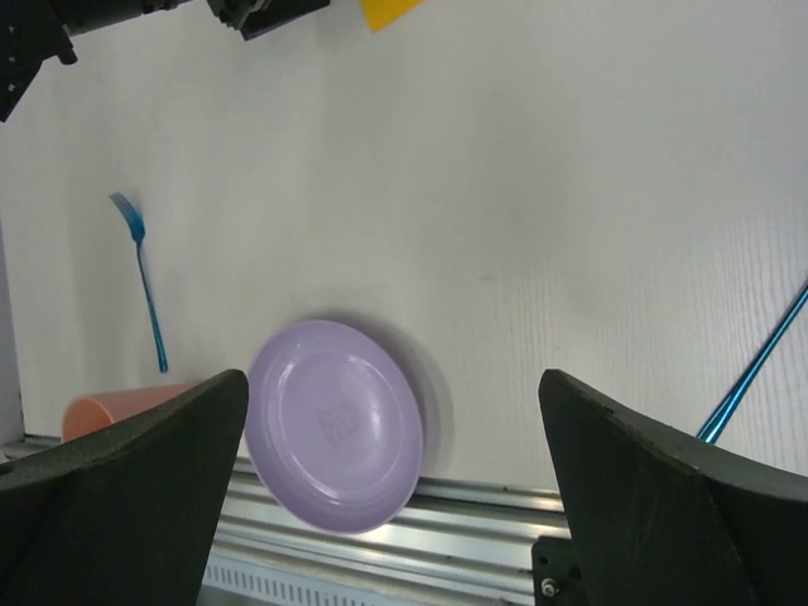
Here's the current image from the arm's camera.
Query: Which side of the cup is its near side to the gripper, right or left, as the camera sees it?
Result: right
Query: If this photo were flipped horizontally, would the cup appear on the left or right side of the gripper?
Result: right
